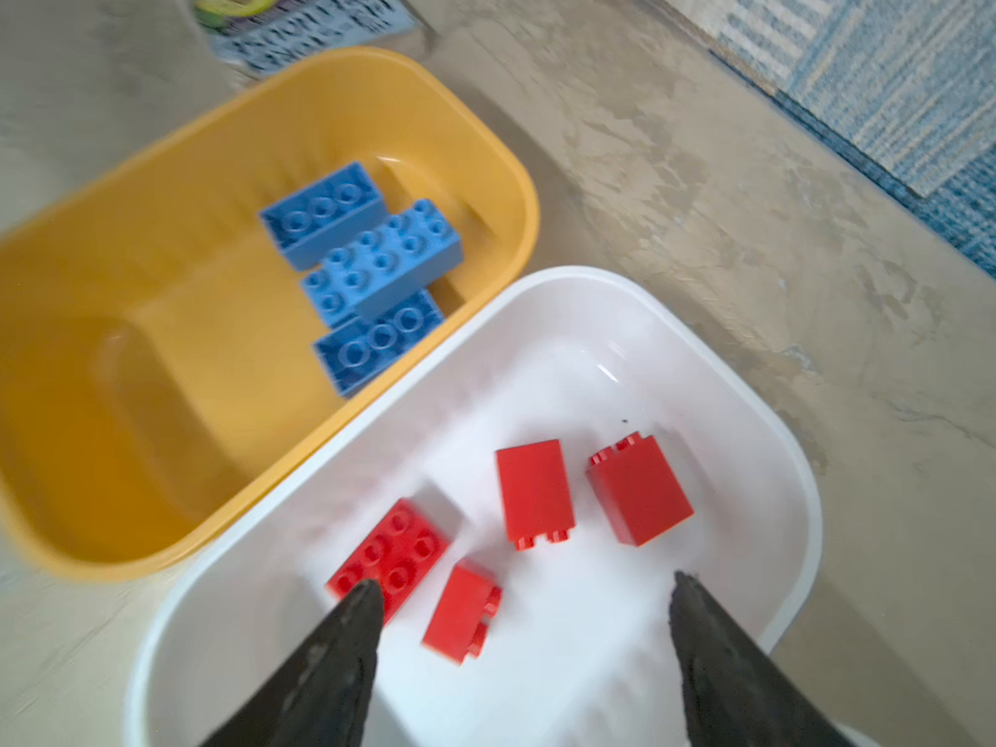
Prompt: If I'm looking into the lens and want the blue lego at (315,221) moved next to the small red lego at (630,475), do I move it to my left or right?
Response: left

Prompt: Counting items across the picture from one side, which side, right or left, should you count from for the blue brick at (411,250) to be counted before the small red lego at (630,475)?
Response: left

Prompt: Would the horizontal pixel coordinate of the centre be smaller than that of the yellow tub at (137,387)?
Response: no

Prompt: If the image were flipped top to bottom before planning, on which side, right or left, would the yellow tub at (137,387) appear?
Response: left

